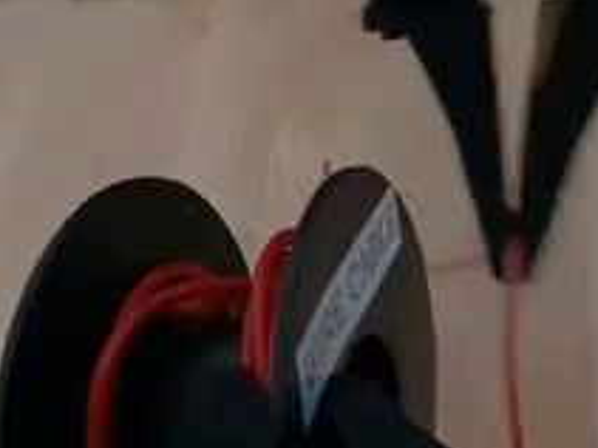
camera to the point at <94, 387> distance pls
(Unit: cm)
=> about 12.0cm
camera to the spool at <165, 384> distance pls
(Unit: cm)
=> about 12.3cm
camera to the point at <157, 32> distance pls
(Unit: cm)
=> about 48.0cm
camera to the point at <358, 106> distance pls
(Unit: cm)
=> about 41.7cm
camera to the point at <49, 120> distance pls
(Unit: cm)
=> about 45.8cm
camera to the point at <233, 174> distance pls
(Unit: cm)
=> about 40.9cm
